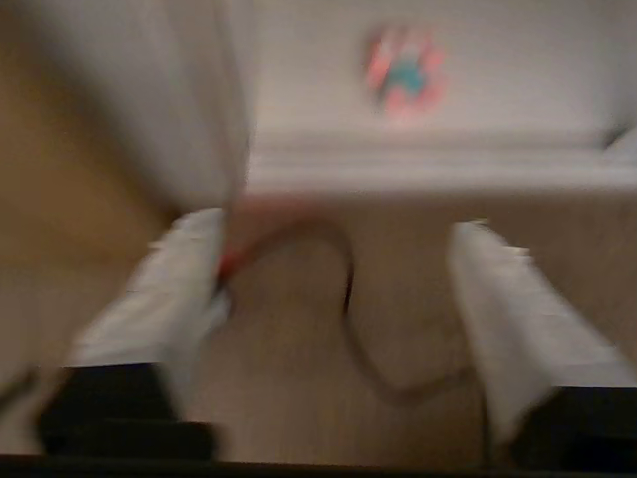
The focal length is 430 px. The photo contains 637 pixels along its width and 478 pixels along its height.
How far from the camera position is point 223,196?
0.75 metres

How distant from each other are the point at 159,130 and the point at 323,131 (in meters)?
0.43

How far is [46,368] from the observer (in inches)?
30.09

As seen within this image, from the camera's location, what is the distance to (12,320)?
78.9 cm

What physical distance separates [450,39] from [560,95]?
0.26 m

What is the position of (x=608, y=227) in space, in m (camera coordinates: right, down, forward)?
(0.626, -0.025, 0.957)

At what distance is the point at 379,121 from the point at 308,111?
0.478 feet

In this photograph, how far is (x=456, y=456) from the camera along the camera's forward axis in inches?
30.81

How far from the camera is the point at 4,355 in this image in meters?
0.77

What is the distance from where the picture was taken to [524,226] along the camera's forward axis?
0.94 m

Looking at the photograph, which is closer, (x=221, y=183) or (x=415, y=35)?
(x=221, y=183)

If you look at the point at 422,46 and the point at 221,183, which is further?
the point at 422,46

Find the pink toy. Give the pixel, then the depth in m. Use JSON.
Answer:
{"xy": [404, 69], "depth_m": 0.865}

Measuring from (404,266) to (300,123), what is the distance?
0.36 metres

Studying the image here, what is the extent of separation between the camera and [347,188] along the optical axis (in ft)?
2.80

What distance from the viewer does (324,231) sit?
893 mm

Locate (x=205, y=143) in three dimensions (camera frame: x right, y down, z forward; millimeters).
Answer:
(-150, -127, 567)
